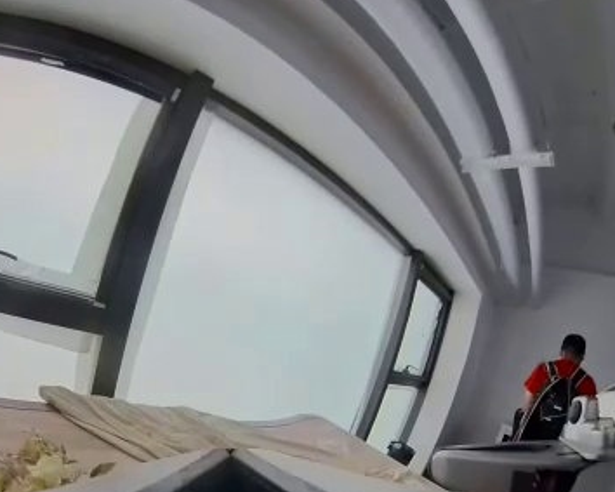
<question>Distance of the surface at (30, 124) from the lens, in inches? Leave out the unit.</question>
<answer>20.9</answer>
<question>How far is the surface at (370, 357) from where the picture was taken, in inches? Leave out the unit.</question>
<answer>66.4</answer>
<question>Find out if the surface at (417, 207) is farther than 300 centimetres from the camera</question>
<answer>No.</answer>
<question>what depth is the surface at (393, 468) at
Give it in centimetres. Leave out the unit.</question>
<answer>56.2</answer>
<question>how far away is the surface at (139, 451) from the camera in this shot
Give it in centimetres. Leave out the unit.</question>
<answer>28.3</answer>
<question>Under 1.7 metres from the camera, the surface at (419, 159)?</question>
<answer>Yes.</answer>
